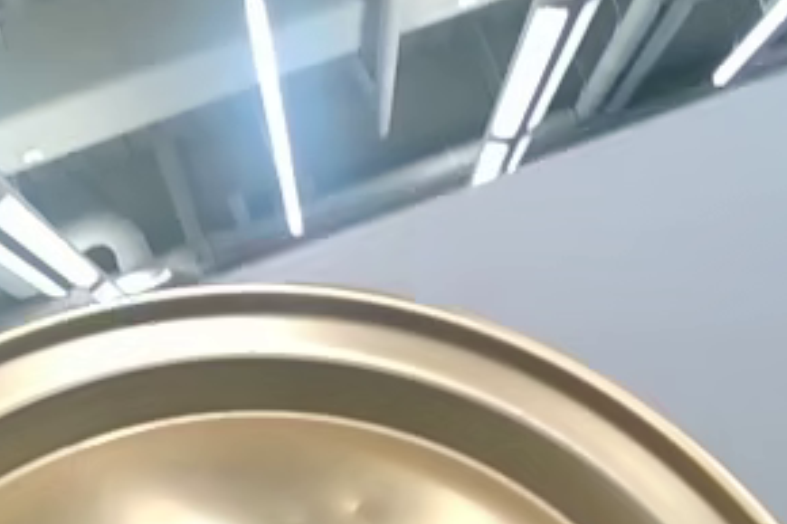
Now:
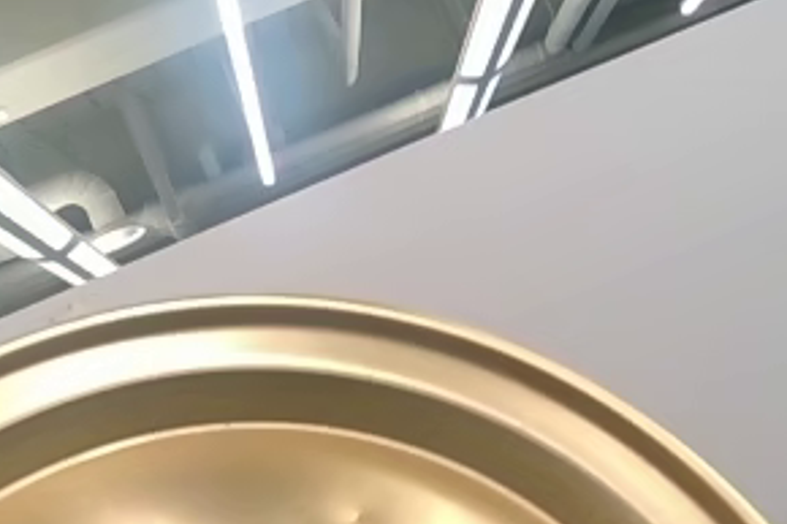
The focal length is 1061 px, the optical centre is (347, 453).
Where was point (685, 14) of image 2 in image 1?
[717, 84]
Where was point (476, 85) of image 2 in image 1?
[507, 144]
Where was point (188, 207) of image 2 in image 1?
[215, 251]
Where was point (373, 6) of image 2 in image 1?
[407, 64]
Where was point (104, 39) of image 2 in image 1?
[140, 84]
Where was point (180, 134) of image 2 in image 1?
[210, 180]
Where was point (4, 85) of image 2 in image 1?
[39, 125]
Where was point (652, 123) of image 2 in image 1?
[696, 176]
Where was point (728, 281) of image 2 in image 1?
[772, 345]
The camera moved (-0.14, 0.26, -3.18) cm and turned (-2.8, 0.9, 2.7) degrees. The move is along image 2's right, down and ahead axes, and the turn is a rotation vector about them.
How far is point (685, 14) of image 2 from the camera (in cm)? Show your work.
Same point in image 1: (717, 84)
Lens distortion: small
With the camera's turn undone = (717, 84) rotated by (2.8, -0.9, -2.7) degrees = (686, 10)
Parallax in y = 10 - 14 = -4 px, too small to triangulate
Depth ≈ 466.0 cm
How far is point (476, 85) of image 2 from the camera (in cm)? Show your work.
Same point in image 1: (507, 144)
Lens distortion: small
With the camera's turn undone = (507, 144) rotated by (2.8, -0.9, -2.7) degrees = (476, 81)
Parallax in y = 81 - 85 = -4 px, too small to triangulate
Depth ≈ 426.3 cm
